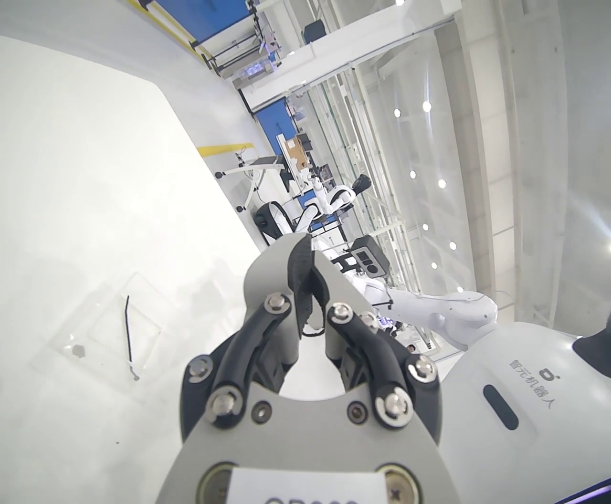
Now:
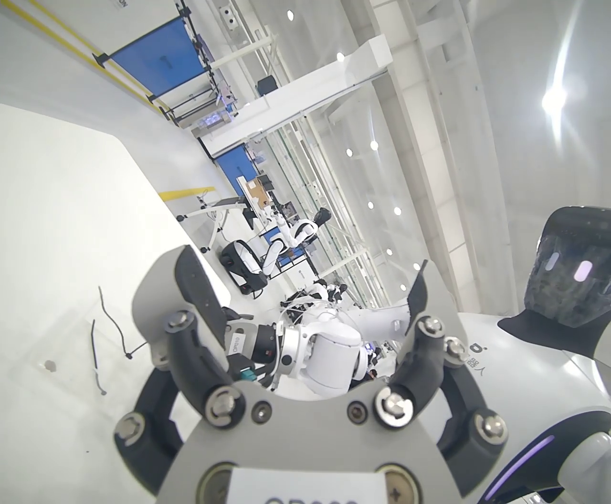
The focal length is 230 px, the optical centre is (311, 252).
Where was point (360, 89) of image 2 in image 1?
[418, 39]
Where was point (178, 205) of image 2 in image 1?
[216, 161]
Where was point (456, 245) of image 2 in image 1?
[503, 228]
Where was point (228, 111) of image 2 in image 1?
[271, 61]
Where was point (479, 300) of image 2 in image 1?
[516, 290]
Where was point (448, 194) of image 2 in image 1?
[505, 171]
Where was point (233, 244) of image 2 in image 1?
[268, 205]
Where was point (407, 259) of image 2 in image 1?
[444, 237]
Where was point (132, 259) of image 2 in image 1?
[169, 226]
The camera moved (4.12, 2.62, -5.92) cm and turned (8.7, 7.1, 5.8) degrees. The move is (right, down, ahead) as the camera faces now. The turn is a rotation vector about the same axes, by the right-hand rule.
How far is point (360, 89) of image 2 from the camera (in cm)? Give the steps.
Match in image 1: (418, 39)
Lens distortion: too large to triangulate
Estimated depth ≈ 445.2 cm
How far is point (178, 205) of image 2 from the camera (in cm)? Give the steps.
Match in image 1: (216, 161)
Lens distortion: small
Corrected for the turn = (216, 161) rotated by (-8.7, -7.1, -5.8) degrees = (179, 207)
Disparity in y = 207 − 205 = 2 px, too small to triangulate
Estimated depth ≈ 261.1 cm
